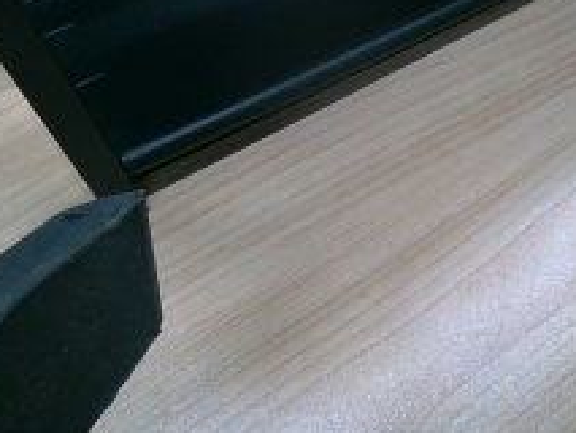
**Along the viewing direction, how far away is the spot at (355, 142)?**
0.182 m

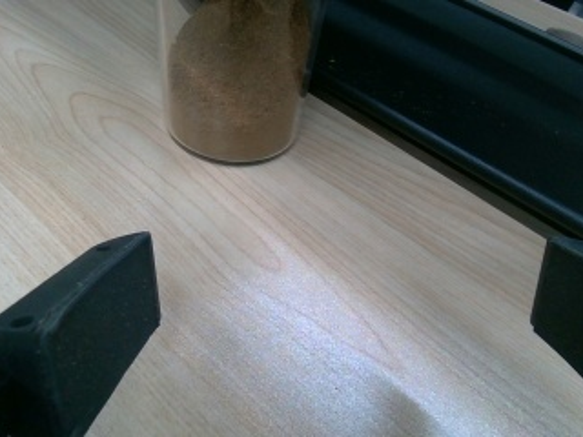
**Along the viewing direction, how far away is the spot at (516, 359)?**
0.101 m

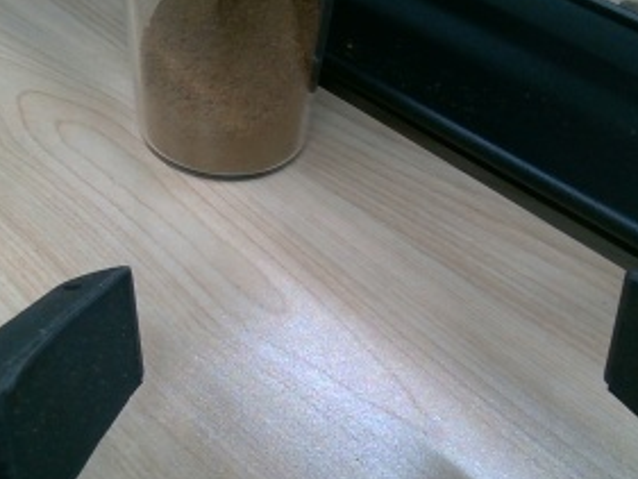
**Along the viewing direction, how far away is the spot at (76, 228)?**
0.111 m

